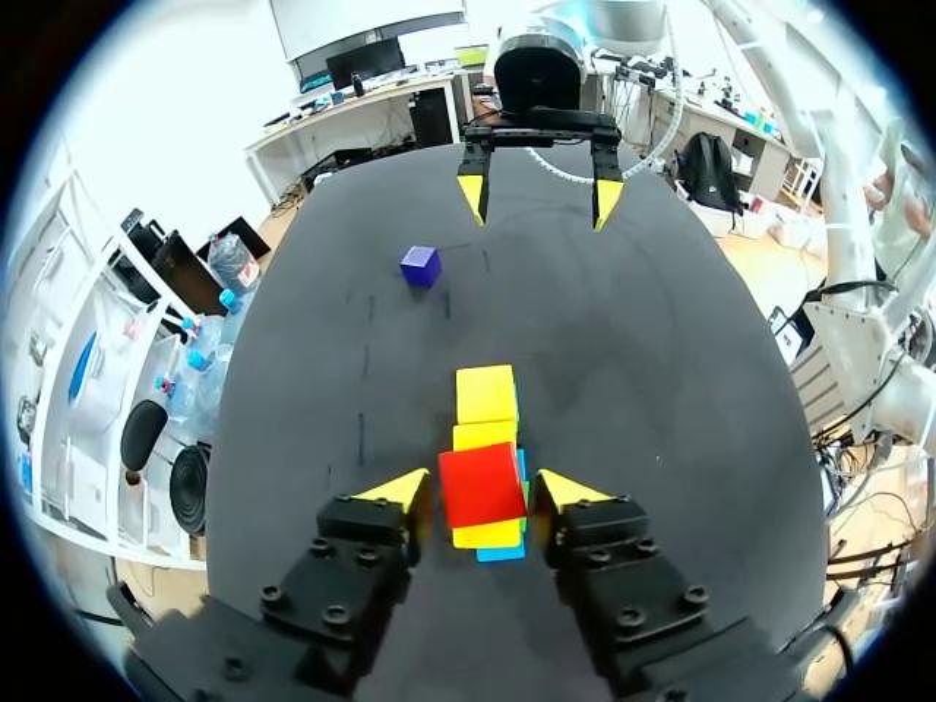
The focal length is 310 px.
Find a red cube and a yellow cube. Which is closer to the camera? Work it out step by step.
Red cube: pixel (483, 493), depth ≈ 10.6 cm
Yellow cube: pixel (486, 395), depth ≈ 15.9 cm
Compare the depths: 10.6 < 15.9
Answer: red cube
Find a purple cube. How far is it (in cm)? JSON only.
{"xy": [420, 263], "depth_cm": 30.0}
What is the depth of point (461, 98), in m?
1.694
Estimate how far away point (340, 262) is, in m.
0.369
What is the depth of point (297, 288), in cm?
35.6
